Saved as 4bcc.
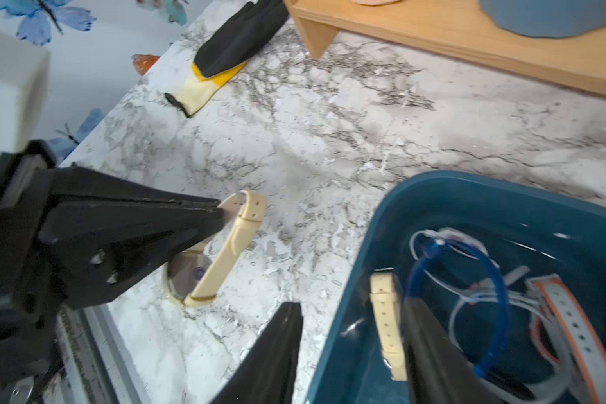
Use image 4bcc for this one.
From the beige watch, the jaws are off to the right as seen in the photo.
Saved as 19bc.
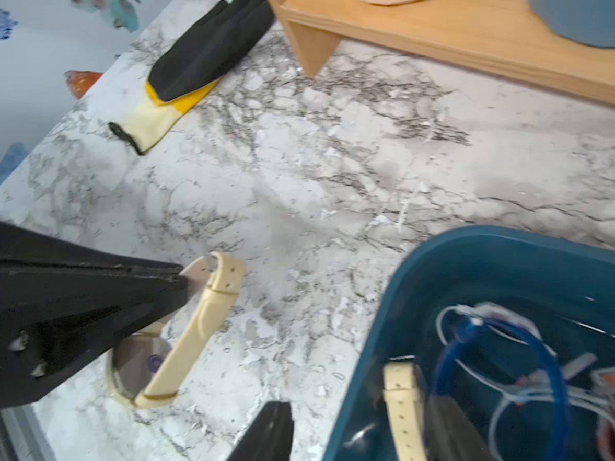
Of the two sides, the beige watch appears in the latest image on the left.
